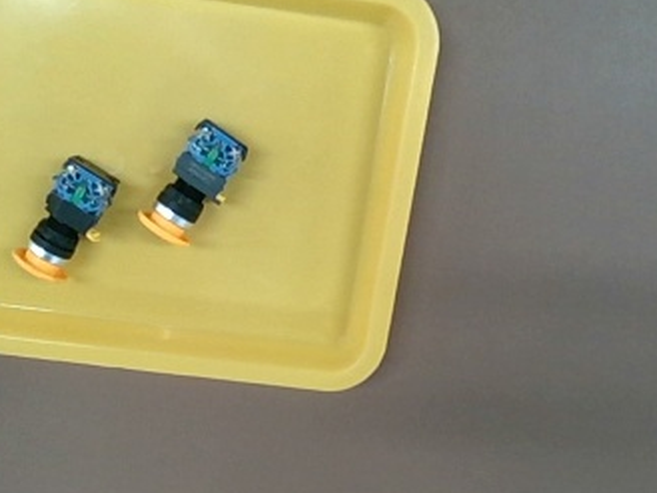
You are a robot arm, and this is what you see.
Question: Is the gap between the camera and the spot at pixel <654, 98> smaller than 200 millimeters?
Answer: No.

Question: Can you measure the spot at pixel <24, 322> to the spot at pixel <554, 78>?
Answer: About 388 millimeters.

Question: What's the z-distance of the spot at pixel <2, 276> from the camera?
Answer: About 520 millimeters.

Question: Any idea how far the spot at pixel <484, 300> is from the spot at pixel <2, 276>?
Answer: About 334 millimeters.

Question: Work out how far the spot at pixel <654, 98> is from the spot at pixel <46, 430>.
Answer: About 479 millimeters.

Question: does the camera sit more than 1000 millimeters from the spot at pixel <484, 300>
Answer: No.

